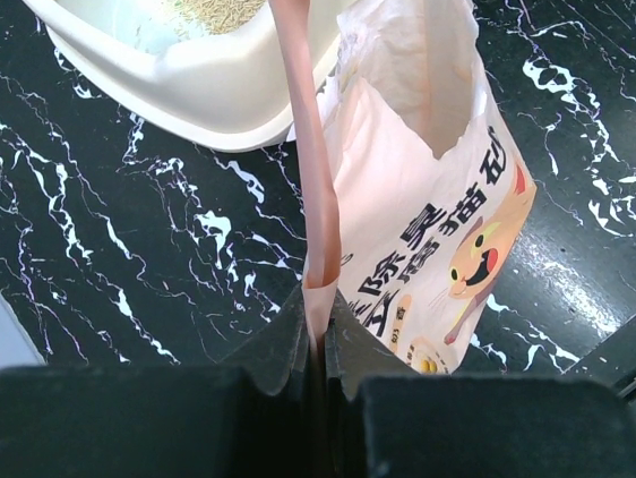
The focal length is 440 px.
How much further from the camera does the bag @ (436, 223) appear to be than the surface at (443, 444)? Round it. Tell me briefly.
15 centimetres farther.
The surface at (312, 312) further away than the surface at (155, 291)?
No
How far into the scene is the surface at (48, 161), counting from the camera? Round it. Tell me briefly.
About 48 centimetres from the camera.
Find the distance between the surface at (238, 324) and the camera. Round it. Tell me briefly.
It's roughly 41 centimetres from the lens.
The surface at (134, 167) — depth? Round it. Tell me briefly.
45 centimetres from the camera.
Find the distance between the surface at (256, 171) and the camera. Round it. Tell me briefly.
Somewhere near 42 centimetres.
